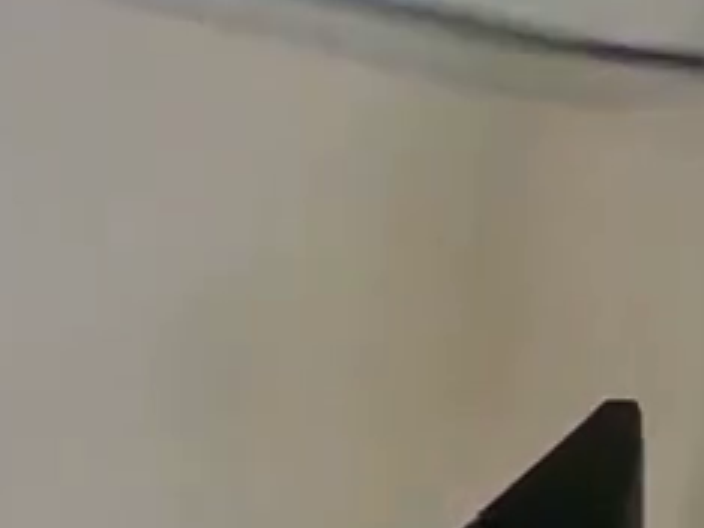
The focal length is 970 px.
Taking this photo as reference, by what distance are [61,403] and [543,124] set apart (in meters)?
0.118

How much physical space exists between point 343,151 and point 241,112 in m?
0.022

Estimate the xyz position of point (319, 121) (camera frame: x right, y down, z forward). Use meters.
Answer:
(-0.006, -0.031, 0.217)

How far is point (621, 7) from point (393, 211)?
69 millimetres

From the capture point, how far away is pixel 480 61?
0.215m

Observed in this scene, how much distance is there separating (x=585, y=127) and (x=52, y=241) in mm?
115

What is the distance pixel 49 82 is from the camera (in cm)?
21.8

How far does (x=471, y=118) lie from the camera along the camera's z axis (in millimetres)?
216

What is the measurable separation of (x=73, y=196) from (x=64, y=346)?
3.1 cm

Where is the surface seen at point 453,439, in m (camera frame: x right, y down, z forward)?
(0.023, 0.040, 0.220)

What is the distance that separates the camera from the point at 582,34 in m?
0.214

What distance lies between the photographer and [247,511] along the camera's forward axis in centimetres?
22.2

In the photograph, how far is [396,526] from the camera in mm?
221

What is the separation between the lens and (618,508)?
0.074 meters

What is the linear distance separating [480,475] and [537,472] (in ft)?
0.466

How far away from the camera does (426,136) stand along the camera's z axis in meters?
0.216

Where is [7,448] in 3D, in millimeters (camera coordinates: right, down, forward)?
(-68, 38, 222)

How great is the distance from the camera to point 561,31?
21.4 cm
